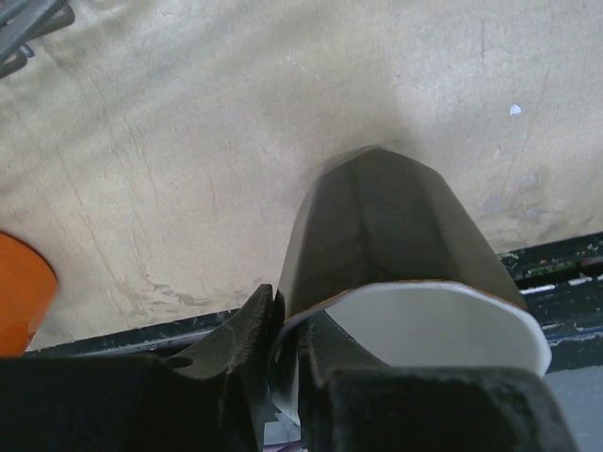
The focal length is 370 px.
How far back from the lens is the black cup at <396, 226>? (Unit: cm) 13.3 centimetres.
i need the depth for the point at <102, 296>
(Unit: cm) 25.9 centimetres.
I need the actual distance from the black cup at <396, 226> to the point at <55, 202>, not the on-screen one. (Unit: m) 0.191 metres.
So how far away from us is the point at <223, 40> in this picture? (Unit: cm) 15.4 centimetres.
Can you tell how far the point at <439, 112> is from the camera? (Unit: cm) 17.5 centimetres.
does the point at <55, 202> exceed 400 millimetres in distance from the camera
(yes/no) No.
